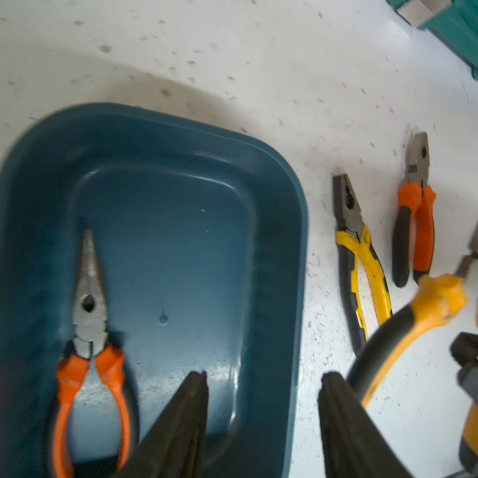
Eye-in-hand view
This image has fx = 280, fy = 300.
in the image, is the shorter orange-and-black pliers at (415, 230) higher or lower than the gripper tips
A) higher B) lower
A

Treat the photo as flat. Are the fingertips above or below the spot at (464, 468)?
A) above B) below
A

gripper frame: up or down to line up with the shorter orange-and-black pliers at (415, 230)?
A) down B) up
A

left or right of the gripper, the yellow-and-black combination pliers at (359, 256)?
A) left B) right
B

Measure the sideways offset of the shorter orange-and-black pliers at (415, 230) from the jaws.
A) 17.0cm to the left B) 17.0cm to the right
B

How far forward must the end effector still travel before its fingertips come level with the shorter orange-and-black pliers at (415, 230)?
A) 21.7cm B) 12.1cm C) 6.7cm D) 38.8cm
A

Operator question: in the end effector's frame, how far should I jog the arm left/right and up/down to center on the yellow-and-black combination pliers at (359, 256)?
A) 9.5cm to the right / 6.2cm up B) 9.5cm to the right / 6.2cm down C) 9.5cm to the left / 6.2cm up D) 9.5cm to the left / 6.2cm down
B

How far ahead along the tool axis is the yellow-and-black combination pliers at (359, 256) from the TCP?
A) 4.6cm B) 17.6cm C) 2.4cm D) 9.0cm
B

